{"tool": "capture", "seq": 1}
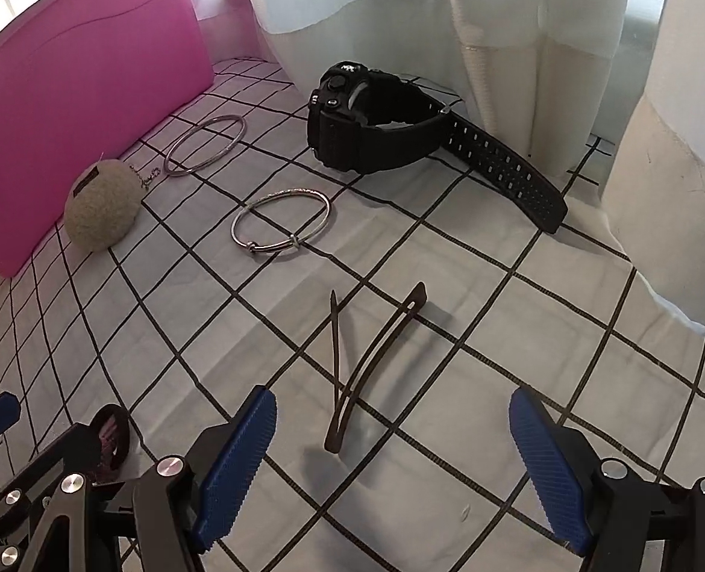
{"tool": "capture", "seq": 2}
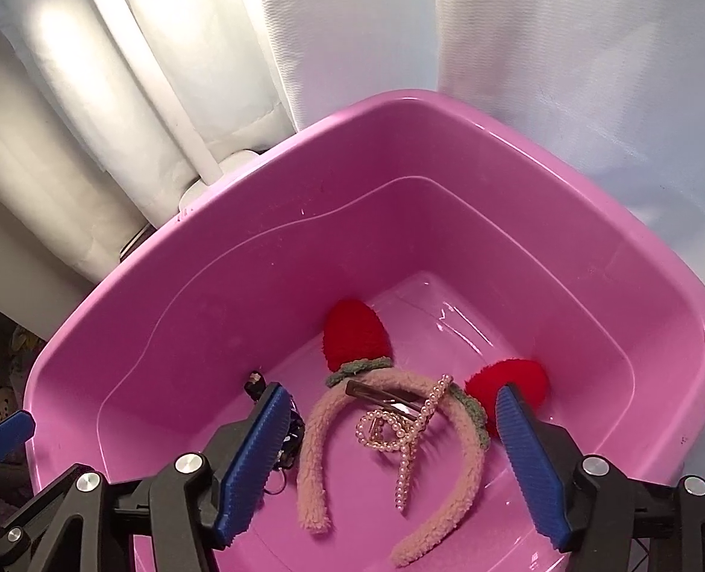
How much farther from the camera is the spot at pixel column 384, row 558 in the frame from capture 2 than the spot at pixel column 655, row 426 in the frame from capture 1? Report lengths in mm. 134
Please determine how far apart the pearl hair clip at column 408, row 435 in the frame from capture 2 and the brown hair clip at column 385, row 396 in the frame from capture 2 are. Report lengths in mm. 39
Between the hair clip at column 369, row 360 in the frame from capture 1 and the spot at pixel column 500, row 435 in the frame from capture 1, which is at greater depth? hair clip at column 369, row 360 in the frame from capture 1
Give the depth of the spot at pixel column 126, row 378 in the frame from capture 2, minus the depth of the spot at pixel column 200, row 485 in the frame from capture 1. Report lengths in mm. 173
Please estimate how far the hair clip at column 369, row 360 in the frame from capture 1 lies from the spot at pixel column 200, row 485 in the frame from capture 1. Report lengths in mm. 80
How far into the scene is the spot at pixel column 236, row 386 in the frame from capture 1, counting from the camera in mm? 139
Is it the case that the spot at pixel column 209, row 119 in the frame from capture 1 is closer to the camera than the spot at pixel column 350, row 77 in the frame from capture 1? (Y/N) N
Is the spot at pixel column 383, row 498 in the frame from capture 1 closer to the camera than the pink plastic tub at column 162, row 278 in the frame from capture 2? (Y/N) Y
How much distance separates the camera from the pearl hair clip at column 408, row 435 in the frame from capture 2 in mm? 244
